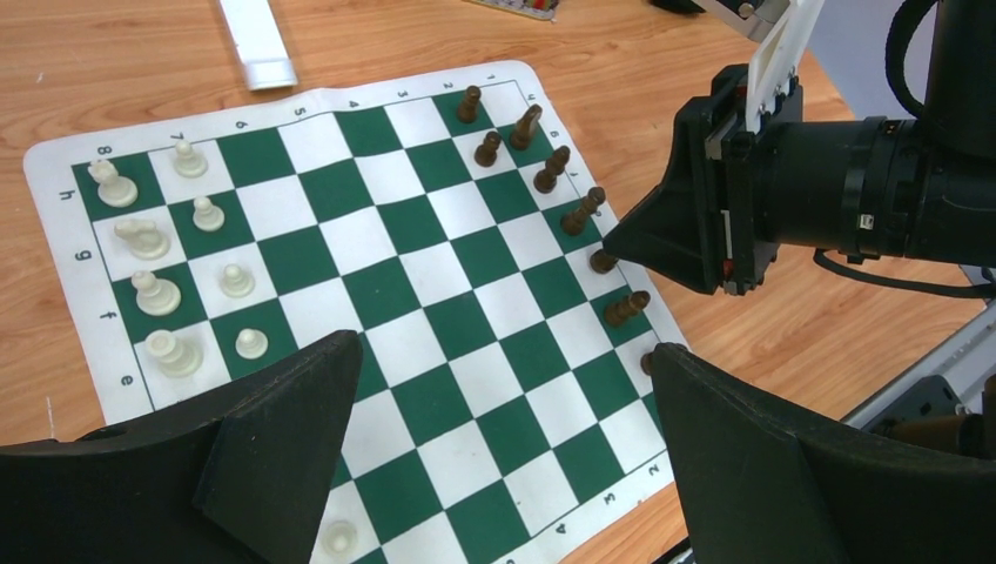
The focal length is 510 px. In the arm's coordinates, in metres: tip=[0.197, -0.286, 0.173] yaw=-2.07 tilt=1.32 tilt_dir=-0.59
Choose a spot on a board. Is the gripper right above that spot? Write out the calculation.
Board: pixel (399, 243)
Spot straight below the gripper: (418, 430)
Error right in the image ≈ -0.022 m
Error up in the image ≈ 0.114 m
Image right, in the arm's axes = (cos(yaw), sin(yaw)) = (cos(-2.07), sin(-2.07)) = (-0.479, -0.878)
Image up, in the arm's axes = (-sin(yaw), cos(yaw)) = (0.878, -0.479)
Move = error right × image right + error up × image up = -0.022 × (-0.479, -0.878) + 0.114 × (0.878, -0.479) = (0.111, -0.035) m
Target = tip + move = (0.197, -0.286) + (0.111, -0.035) = (0.308, -0.321) m
Distance to move = √(0.111² + (-0.035)²) = 0.116 m
Lined up (within 0.02 m)? 0.116 ≥ 0.02, so no
